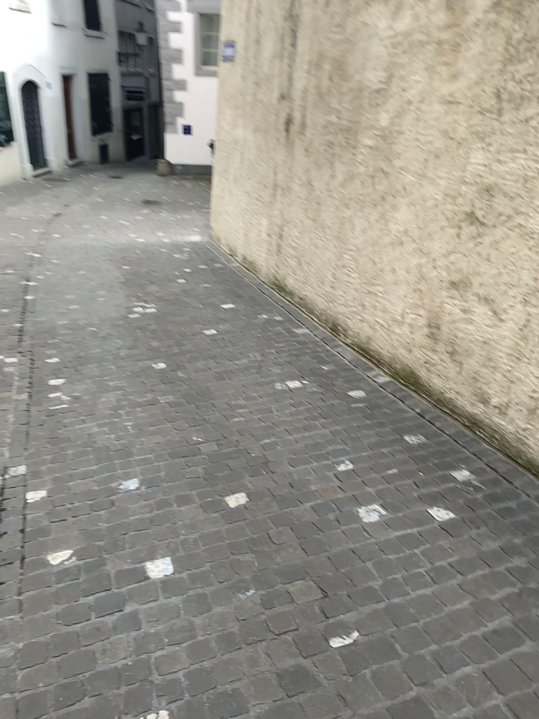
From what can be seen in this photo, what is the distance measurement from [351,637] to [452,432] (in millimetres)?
1506

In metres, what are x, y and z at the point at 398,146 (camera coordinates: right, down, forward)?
(0.76, -1.20, 3.49)

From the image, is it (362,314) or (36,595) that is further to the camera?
(362,314)

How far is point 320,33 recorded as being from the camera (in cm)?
451

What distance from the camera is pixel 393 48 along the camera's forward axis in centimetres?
347

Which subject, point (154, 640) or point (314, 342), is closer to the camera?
point (154, 640)

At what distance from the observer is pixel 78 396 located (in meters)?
3.75

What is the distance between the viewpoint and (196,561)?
7.22ft

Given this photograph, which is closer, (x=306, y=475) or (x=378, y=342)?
(x=306, y=475)

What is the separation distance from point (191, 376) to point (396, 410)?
55.0 inches

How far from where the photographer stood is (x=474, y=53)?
2768 millimetres

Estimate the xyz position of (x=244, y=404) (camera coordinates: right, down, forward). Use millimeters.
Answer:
(-144, 315, 3555)

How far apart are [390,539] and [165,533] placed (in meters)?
0.88

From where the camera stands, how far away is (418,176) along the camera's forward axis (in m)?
3.31

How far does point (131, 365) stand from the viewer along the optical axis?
13.9ft

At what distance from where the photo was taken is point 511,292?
2.60 metres

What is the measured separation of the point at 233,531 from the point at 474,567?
912 mm

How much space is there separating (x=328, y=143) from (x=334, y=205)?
1.56ft

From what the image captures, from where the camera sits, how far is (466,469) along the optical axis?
2740 mm

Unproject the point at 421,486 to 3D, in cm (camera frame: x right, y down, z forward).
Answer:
(67, 59, 263)

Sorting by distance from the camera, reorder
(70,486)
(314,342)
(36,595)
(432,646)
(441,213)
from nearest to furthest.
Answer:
(432,646) < (36,595) < (70,486) < (441,213) < (314,342)

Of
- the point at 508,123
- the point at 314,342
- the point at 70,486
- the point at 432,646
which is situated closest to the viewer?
the point at 432,646

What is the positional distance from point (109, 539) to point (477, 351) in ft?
6.18
